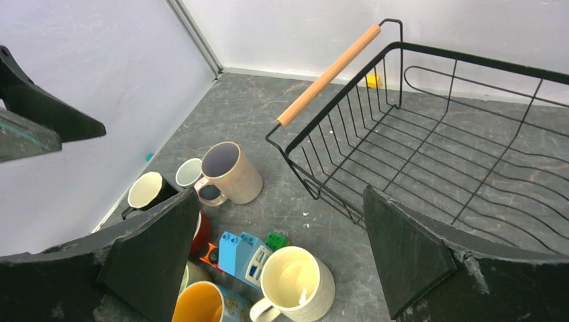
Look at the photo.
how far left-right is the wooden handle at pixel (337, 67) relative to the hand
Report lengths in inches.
Something like 3.5 inches to the right.
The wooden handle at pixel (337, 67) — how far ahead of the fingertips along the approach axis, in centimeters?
Close to 33.2 centimeters.
